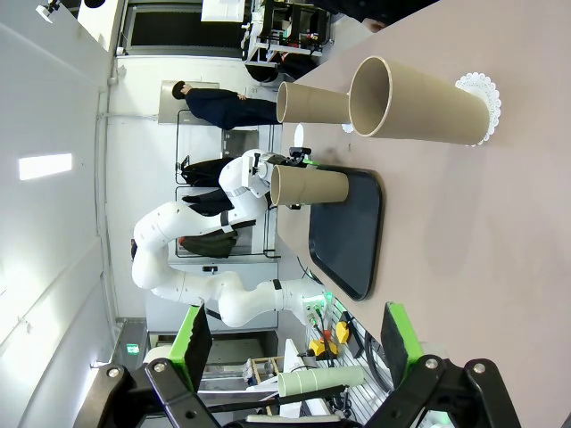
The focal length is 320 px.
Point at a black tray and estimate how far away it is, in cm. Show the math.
Position in the image: (345, 229)
Edge pixels: (338, 285), (351, 168)
Apparent size = √((351 - 338)² + (285 - 168)²) = 118 px
Real size ≈ 26.6 cm
Depth = focal length × real size / apparent size = 320 × 26.6 / 118 = 72.1 cm
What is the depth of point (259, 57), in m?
3.384
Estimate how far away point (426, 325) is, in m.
0.438
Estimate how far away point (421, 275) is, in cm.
45.8
